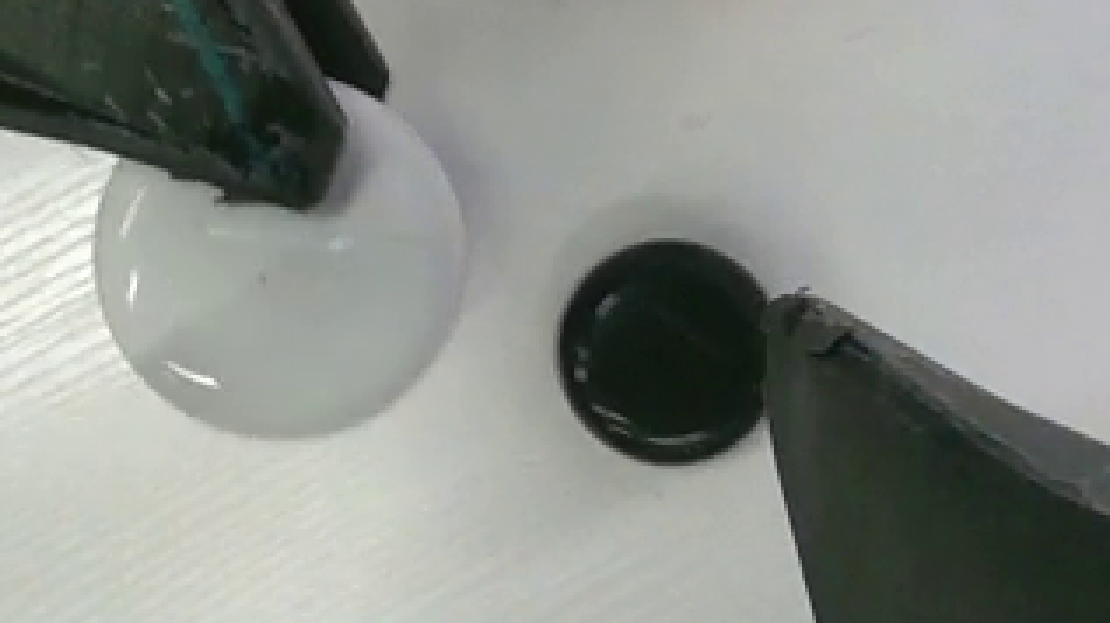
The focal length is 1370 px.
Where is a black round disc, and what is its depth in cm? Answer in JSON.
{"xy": [660, 348], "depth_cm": 29.1}
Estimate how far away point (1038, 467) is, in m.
0.10
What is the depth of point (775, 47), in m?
0.32
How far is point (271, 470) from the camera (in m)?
0.32
